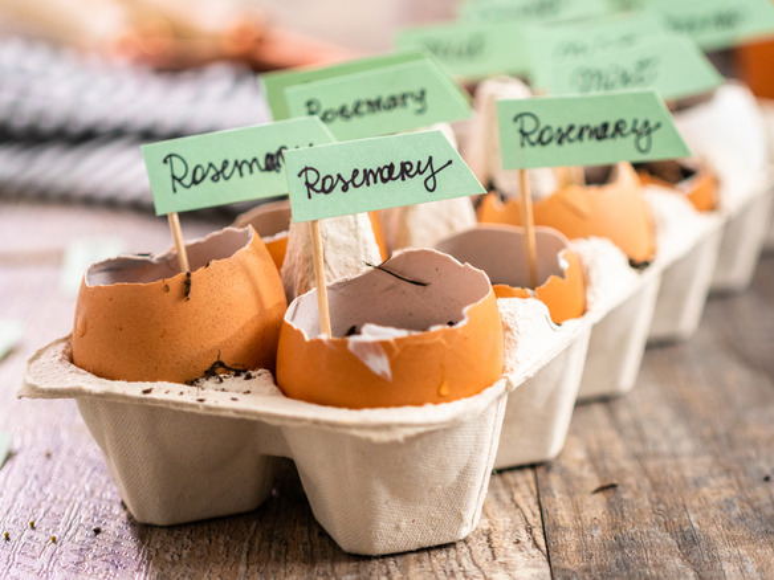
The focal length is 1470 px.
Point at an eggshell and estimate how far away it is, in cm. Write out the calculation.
Location: (394, 337)
Endpoints: (277, 363), (497, 313)
Span in pixels = √((497 − 277)² + (363 − 313)²) = 226 px
Actual span ≈ 4.9 cm
Depth = focal length × actual span / span in pixels = 1470 × 4.9 / 226 = 31.9 cm
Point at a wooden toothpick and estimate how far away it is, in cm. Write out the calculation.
Location: (529, 228)
Endpoints: (522, 170), (533, 288)
Span in pixels = √((533 − 522)² + (288 − 170)²) = 119 px
Actual span ≈ 2.9 cm
Depth = focal length × actual span / span in pixels = 1470 × 2.9 / 119 = 35.8 cm
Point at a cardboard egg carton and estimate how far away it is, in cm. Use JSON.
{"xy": [443, 440], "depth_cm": 31.9}
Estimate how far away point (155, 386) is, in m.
0.321
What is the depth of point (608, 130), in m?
0.360
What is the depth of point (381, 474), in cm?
31.9
